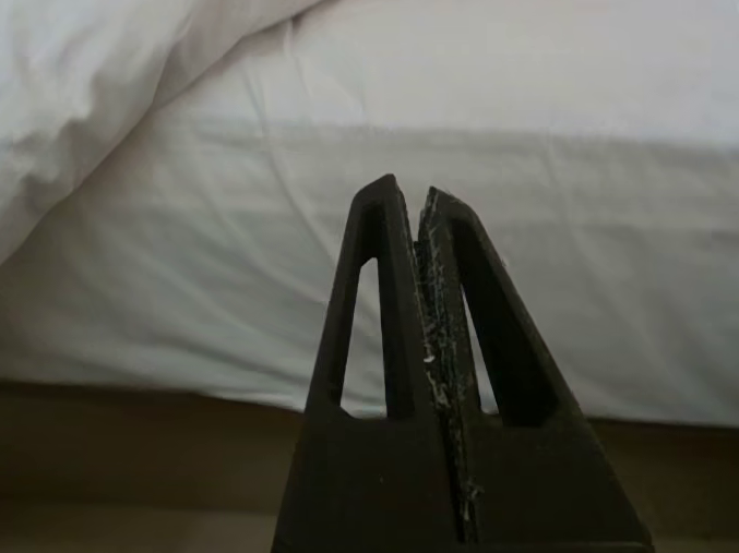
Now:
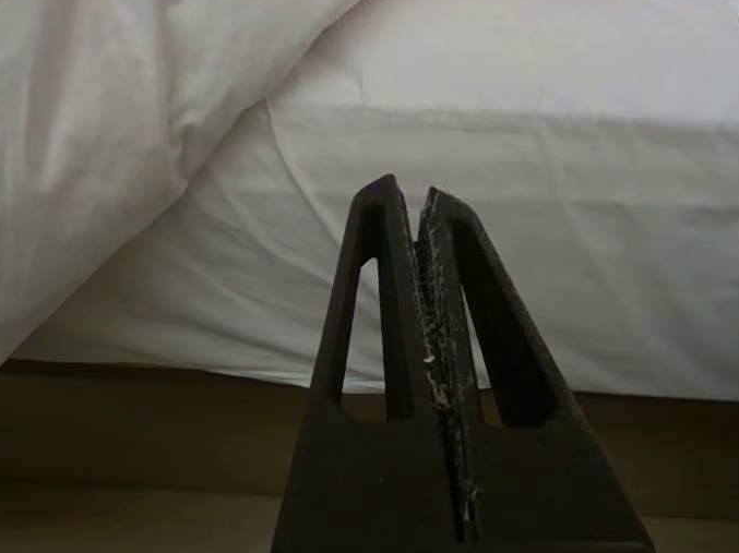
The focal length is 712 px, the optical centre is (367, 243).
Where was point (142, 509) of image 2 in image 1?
[135, 528]
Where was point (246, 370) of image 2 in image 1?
[241, 393]
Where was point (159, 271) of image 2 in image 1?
[152, 292]
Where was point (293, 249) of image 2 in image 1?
[292, 272]
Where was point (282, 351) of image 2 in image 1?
[278, 374]
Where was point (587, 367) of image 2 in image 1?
[593, 391]
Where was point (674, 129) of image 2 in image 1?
[687, 151]
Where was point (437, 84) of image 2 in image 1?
[440, 102]
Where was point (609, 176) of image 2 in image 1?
[619, 198]
